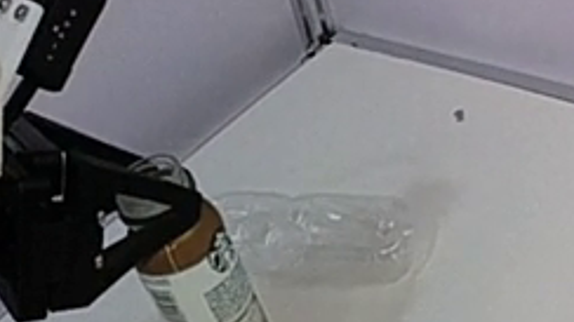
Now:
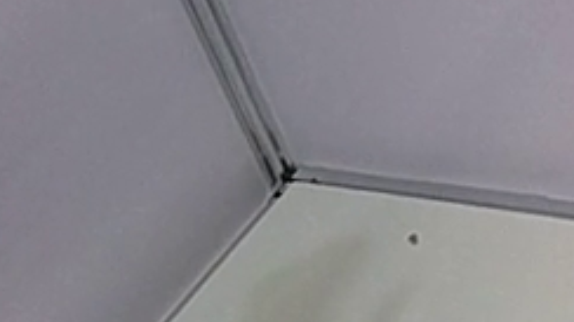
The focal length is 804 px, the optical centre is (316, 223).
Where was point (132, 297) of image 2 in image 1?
[137, 140]
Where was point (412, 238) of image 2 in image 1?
[458, 116]
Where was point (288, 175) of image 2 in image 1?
[326, 37]
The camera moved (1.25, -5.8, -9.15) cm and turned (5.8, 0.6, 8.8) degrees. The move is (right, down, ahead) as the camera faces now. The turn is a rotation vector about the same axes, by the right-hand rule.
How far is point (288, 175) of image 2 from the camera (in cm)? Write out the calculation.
Same point in image 1: (326, 37)
Lens distortion: small
Corrected for the turn = (326, 37) rotated by (-5.8, -0.6, -8.8) degrees = (296, 122)
Shift in y = 122 - 175 = -53 px
Pixels from centre = 122 - 223 = -101 px
Depth = (focal length · move down - pixels from centre · move ahead) / shift = (804 · (-5.8) - (-101) · (-9.15)) / (-53) = (-4663.2 - 924.15) / (-53) = -5587.35 / (-53) = 105.4 cm
